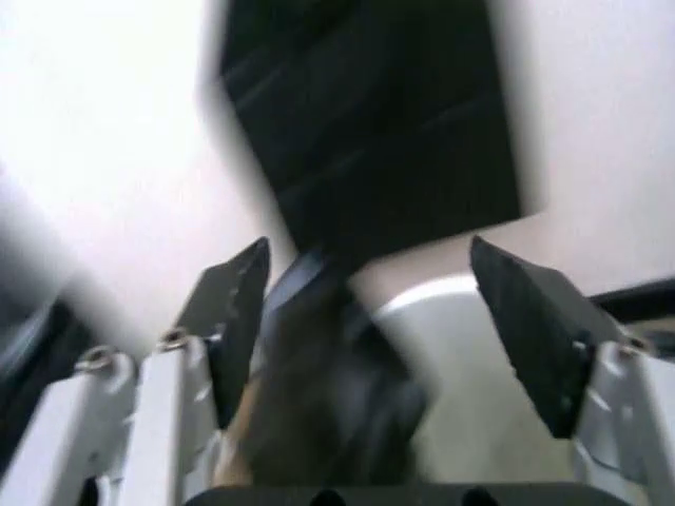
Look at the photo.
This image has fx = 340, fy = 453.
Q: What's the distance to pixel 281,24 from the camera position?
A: Roughly 34.1 centimeters from the viewpoint.
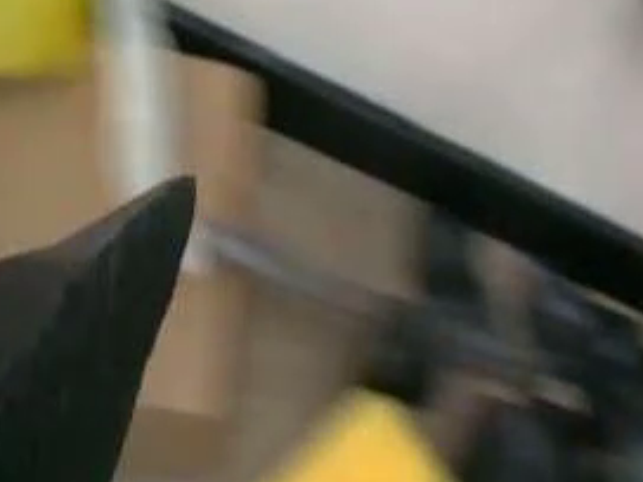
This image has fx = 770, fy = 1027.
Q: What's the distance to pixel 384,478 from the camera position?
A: Roughly 43.5 centimeters from the viewpoint.
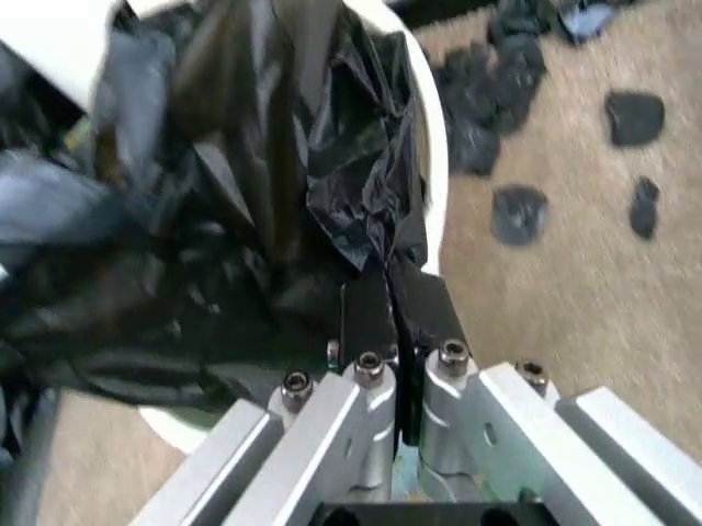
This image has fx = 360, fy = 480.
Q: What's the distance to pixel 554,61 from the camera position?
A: Roughly 46.6 centimeters from the viewpoint.
